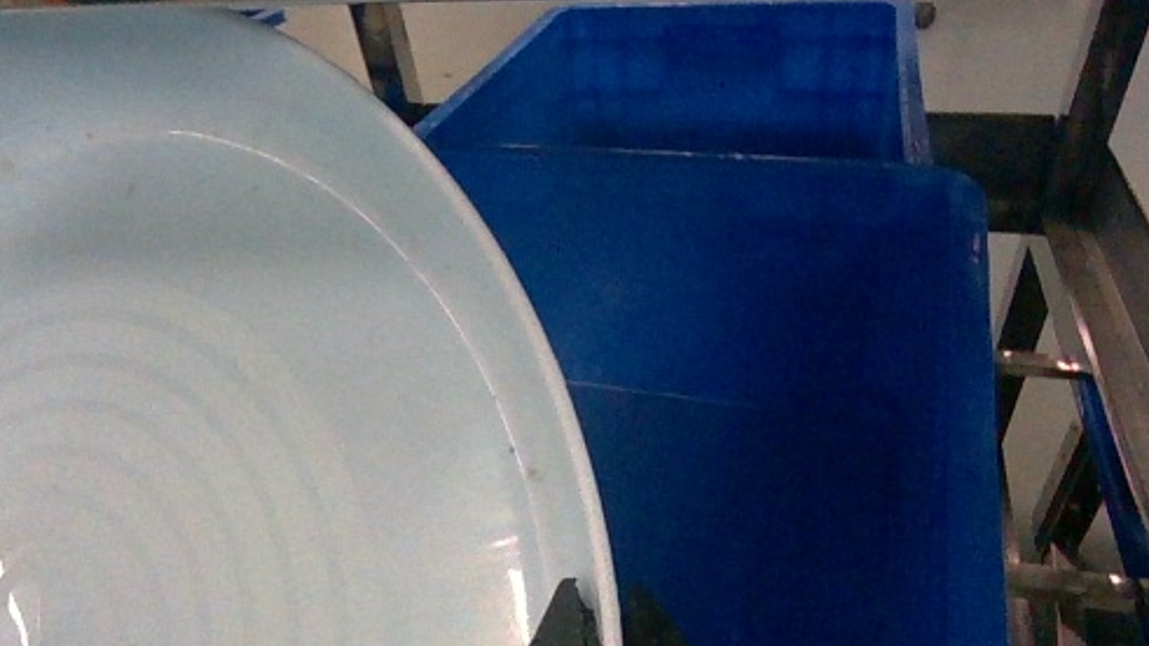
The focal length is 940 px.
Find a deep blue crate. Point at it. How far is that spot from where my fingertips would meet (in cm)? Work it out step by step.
Where the fingertips would meet: pixel (598, 615), depth ≈ 10.1 cm
Deep blue crate: pixel (813, 78), depth ≈ 87.9 cm
Ahead = object depth − fingertip depth = 87.9 − 10.1 = 77.8 cm
Right of the fingertips ≈ 27.1 cm
Down from the fingertips ≈ -33.0 cm
Distance = √(ahead² + right² + down²) = √(77.8² + 27.1² + (-33.0)²) = 88.7 cm
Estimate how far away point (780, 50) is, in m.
0.883
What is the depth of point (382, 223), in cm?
11.5
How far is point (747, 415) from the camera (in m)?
0.555
